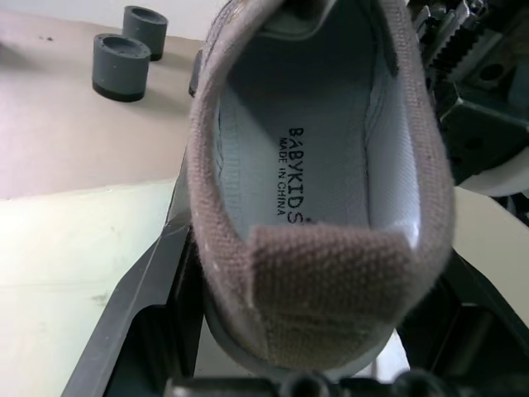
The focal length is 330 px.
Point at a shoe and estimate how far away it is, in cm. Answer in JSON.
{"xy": [322, 185], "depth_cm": 10.4}
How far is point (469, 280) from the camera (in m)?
0.069
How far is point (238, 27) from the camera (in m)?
0.062
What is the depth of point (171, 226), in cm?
9.0
